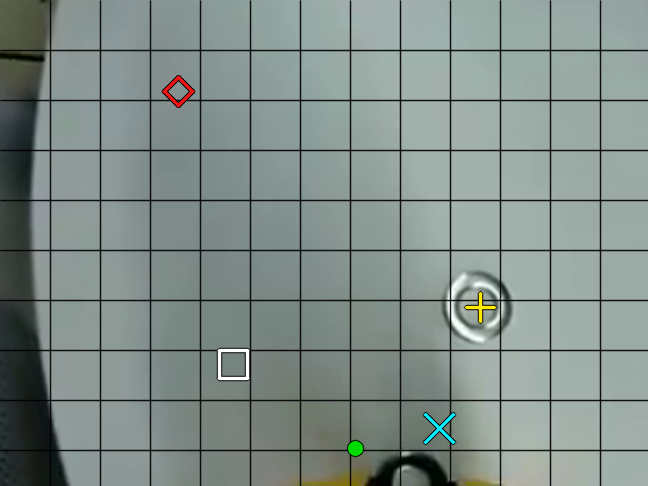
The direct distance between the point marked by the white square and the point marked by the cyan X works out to 5.9 cm.
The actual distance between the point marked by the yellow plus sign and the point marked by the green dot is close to 5.1 cm.
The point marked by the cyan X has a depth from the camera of 11.8 cm.
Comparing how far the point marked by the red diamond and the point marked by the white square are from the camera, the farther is the point marked by the red diamond.
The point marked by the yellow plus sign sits 12.6 cm from the camera.
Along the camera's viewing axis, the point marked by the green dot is 12.0 cm out.
